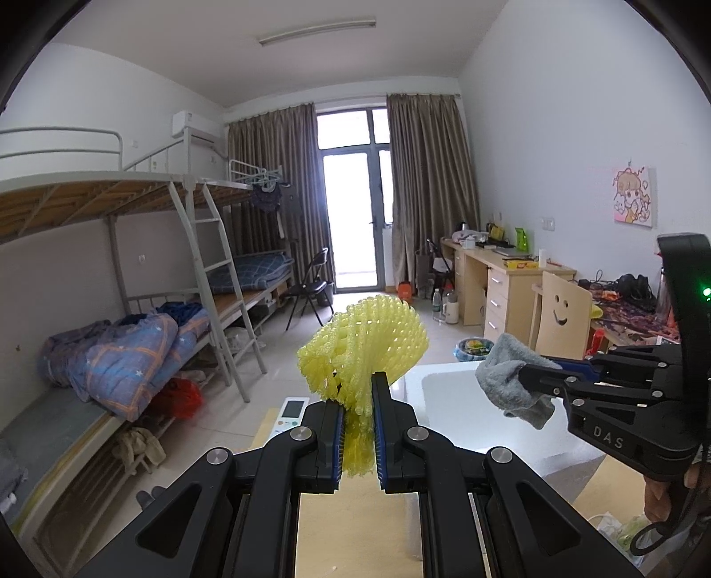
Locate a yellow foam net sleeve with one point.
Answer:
(369, 347)

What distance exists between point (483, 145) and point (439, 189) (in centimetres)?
83.5

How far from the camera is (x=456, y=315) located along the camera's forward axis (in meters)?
2.568

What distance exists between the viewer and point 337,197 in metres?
3.465

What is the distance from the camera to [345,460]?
100 mm

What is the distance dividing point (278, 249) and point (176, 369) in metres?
2.622

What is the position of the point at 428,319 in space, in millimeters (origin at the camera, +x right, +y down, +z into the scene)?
(724, 101, 2735)

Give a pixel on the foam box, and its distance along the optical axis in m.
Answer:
(458, 400), 0.295 m

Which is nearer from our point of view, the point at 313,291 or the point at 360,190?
the point at 313,291

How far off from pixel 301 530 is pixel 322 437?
0.954ft

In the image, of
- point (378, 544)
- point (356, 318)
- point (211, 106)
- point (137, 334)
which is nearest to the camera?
point (356, 318)

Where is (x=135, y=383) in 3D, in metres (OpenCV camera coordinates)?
(-0.910, 0.300, 0.817)

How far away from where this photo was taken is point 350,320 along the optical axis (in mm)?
116

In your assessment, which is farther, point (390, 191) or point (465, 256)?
point (390, 191)

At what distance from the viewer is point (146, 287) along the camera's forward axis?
2.014m

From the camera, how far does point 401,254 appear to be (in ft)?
11.335

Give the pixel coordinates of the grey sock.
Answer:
(511, 383)

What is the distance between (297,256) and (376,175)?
1.503 meters

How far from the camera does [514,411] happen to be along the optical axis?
0.559 ft

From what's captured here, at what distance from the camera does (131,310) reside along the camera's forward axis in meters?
1.760
